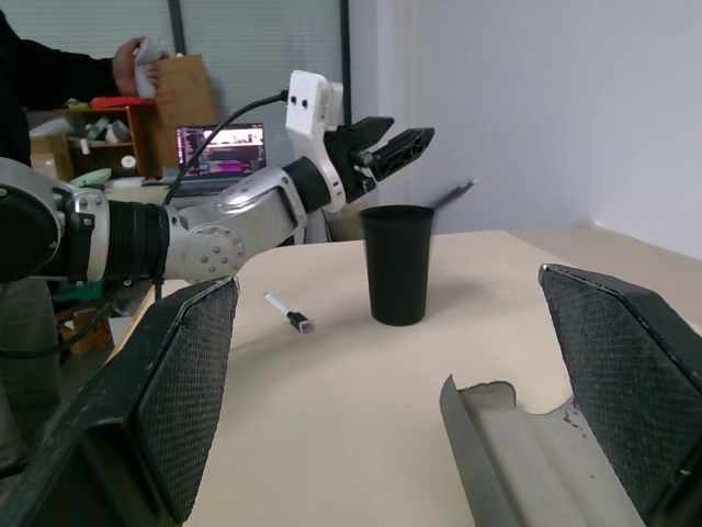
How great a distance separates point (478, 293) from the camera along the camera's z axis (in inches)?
20.77

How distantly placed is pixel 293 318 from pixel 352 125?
0.205 meters

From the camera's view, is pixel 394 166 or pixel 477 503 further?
pixel 394 166

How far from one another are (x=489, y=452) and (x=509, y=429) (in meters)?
0.030

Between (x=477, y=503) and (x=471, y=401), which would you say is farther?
(x=471, y=401)

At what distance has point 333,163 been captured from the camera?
374mm

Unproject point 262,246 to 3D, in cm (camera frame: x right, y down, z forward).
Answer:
(-6.9, -1.3, 36.5)

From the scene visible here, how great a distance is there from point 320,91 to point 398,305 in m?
0.223

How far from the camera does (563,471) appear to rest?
0.267 meters

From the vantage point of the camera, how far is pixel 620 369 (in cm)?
7.2

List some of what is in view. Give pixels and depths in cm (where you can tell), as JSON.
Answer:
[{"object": "cup", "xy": [397, 265], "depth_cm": 43.1}, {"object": "white marker", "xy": [287, 313], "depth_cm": 48.1}, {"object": "blurred dark marker", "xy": [452, 194]}]

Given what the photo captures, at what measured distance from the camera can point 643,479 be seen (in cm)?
6.8

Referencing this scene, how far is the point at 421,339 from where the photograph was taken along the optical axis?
431 mm

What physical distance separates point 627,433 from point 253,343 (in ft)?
1.291

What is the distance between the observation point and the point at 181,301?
77mm

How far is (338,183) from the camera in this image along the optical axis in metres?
0.375

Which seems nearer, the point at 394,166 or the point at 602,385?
the point at 602,385

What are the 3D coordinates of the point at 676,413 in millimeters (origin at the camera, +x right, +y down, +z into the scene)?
(47, 21, 60)
